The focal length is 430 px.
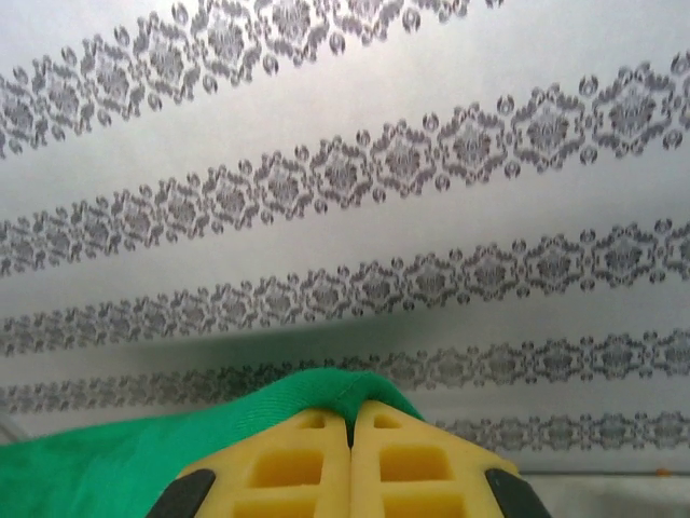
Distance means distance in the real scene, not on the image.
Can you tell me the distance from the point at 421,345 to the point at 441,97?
0.916 feet

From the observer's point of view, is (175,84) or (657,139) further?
(175,84)

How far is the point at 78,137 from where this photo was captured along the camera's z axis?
419 millimetres

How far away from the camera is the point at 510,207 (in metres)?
0.39

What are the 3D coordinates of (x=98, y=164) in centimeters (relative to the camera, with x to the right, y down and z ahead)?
(-25.4, -10.2, 43.3)

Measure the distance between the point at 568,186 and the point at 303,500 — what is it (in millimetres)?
378

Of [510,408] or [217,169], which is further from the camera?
[510,408]

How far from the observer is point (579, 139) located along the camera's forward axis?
0.34 metres

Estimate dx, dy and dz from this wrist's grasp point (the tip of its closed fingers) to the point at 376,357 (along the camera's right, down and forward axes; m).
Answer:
(0.038, 0.080, 0.429)

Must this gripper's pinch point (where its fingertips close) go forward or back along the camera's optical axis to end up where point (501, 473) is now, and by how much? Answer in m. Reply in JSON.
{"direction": "back", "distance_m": 0.031}

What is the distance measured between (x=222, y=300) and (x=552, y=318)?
14.71 inches

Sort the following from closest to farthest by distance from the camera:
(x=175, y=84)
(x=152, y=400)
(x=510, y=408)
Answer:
(x=175, y=84) < (x=510, y=408) < (x=152, y=400)

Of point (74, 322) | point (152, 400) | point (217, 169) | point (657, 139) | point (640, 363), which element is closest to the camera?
point (657, 139)

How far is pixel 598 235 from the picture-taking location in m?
0.39

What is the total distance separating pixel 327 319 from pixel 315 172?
0.605 feet

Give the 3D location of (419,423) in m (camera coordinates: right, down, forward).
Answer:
(0.014, 0.030, 0.078)

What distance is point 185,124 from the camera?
1.290 feet

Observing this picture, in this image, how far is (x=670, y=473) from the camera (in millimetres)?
536

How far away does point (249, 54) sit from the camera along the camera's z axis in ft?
1.15

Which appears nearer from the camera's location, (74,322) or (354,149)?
(354,149)

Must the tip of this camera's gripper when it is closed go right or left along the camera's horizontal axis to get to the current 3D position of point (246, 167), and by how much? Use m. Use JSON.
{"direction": "left", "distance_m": 0.096}

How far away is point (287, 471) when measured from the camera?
0.07m

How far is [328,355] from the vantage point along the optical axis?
1.756 feet

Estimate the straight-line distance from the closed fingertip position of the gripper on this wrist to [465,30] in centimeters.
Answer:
31.5

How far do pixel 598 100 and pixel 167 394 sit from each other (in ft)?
2.13

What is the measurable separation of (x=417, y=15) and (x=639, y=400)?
482 mm

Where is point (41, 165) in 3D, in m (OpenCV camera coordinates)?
(-0.323, -0.104, 0.446)
